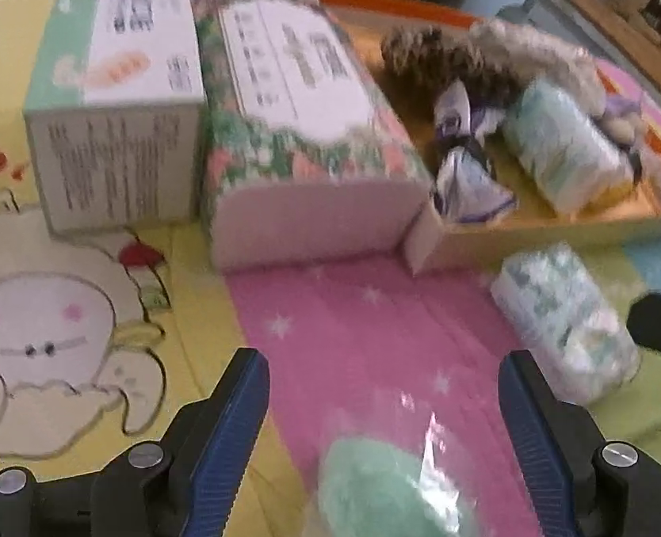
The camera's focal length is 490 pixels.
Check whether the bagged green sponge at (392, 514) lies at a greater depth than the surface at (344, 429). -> no
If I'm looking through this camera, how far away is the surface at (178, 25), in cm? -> 17.5 centimetres
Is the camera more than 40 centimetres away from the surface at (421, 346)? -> no
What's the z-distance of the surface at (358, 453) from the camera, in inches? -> 5.8 inches
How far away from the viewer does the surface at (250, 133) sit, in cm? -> 16.9 centimetres
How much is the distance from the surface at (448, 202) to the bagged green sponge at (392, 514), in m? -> 0.148 metres
